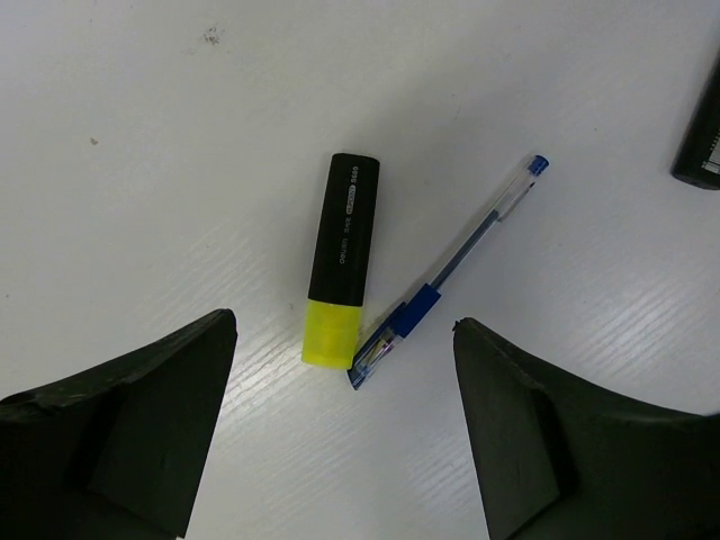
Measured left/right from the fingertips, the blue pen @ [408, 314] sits 3 cm right.
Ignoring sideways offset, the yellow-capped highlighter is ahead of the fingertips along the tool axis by 5 cm.
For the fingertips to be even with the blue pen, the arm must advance 4 cm.
